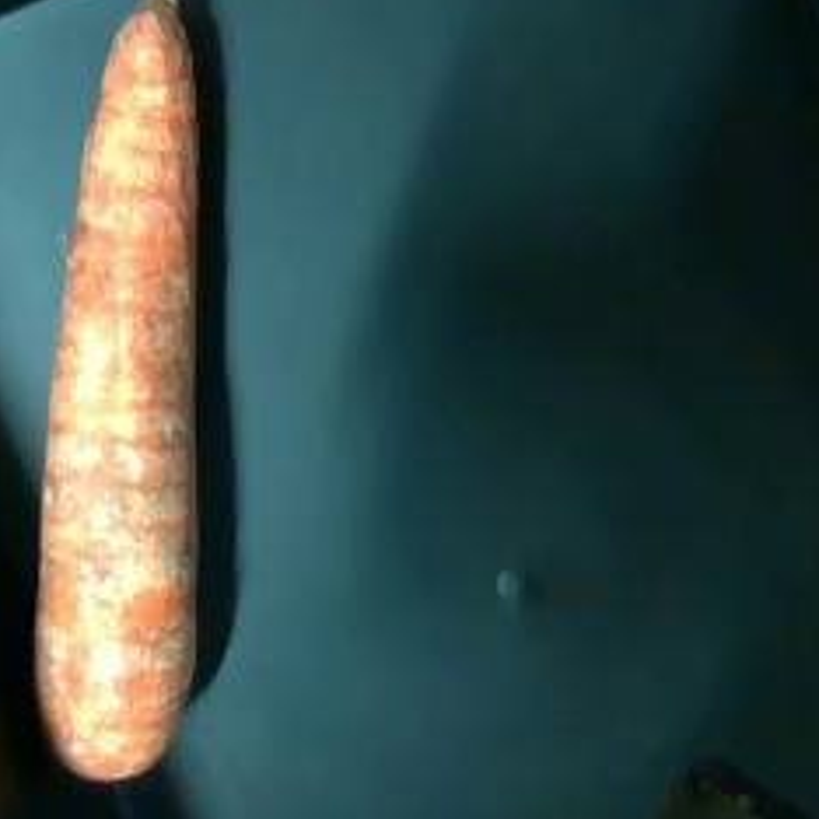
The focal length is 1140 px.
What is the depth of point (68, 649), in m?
0.184
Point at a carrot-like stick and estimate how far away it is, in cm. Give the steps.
Pixel: (120, 404)
Opposite edges: (114, 778), (120, 29)
Apparent span = √((120 − 114)² + (778 − 29)²) = 749 px
True span ≈ 12.2 cm
Distance = focal length × true span / apparent span = 1140 × 12.2 / 749 = 18.6 cm
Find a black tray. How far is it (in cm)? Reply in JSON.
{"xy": [596, 509], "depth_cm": 20.7}
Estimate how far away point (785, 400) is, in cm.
20.4
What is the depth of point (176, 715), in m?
0.192
